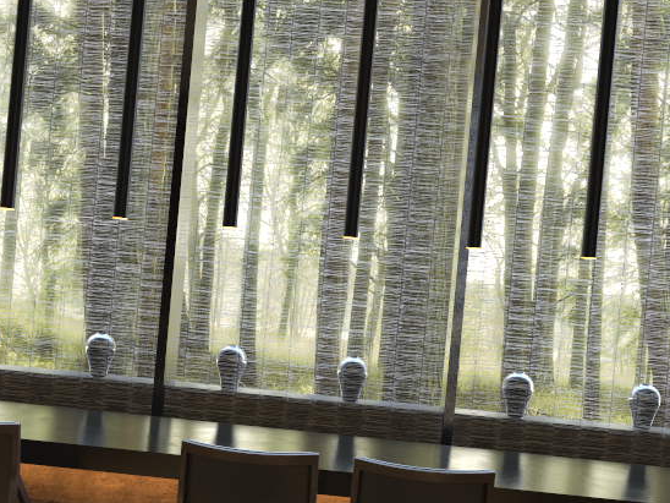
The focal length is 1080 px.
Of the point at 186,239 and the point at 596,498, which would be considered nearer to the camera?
the point at 596,498

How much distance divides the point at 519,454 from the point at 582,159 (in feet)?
46.6

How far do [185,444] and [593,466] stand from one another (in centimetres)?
202

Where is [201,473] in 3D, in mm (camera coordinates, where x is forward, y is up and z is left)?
(3556, -736, 445)

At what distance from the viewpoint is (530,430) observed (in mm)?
5526

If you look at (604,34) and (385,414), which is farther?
(385,414)

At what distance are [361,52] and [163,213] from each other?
14643 mm

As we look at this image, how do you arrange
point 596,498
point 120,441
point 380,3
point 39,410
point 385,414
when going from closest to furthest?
point 596,498, point 120,441, point 39,410, point 385,414, point 380,3

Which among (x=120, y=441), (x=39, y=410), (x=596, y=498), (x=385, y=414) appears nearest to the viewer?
(x=596, y=498)

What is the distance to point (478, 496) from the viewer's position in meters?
3.52

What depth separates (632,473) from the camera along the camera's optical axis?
4644mm

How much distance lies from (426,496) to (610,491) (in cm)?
96

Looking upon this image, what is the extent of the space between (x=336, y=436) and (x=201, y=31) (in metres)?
2.31

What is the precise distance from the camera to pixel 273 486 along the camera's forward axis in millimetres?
3535

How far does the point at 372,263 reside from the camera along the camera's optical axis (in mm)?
5590

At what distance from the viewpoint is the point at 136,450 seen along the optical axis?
157 inches

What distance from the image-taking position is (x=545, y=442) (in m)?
5.52

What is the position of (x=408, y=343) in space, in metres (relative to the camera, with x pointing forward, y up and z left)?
(18.45, -1.57, -1.25)

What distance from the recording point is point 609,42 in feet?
14.3

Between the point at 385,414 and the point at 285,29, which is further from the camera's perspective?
the point at 285,29

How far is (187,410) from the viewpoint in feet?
18.4

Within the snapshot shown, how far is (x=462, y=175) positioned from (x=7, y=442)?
296cm

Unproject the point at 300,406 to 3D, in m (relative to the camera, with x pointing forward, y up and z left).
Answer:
(5.58, -0.81, 0.18)
